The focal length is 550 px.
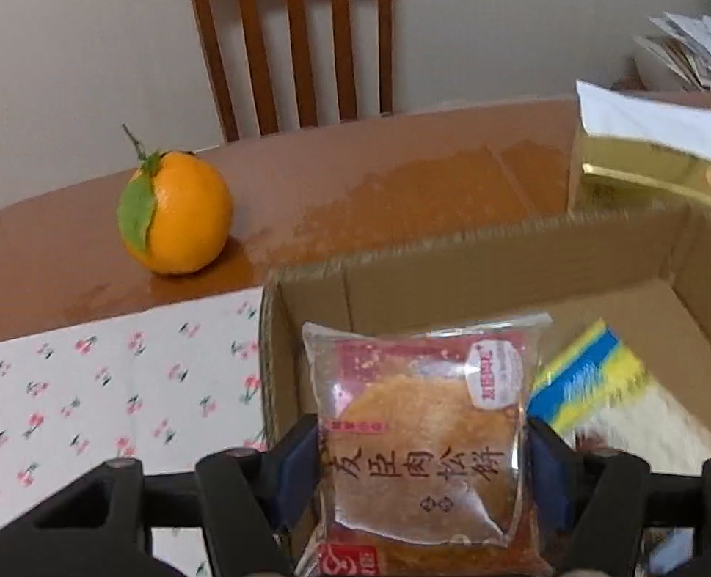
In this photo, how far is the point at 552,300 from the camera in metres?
0.313

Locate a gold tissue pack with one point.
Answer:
(659, 171)

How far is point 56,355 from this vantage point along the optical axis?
330 millimetres

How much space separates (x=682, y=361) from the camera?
0.904ft

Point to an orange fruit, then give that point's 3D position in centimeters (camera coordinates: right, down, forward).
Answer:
(174, 215), at (-11.4, -4.5, 32.9)

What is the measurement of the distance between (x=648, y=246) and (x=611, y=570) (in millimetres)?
283

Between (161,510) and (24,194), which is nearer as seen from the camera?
(161,510)

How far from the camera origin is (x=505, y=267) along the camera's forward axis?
28.7 cm

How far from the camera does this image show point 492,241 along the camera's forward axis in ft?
0.889

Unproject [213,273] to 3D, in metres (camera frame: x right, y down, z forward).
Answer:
(-0.098, -0.011, 0.369)

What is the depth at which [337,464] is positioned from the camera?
0.451ft

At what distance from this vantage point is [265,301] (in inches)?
9.82

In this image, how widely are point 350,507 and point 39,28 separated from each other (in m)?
1.152

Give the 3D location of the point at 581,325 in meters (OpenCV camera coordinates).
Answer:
(0.133, 0.022, 0.303)

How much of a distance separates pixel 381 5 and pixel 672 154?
2.514 feet

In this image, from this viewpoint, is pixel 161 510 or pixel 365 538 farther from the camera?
pixel 365 538

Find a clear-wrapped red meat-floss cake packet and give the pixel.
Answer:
(424, 435)

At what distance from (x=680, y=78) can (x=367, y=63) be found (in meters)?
0.653

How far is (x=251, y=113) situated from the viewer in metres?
1.072

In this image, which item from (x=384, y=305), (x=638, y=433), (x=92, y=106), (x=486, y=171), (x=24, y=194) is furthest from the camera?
(x=24, y=194)
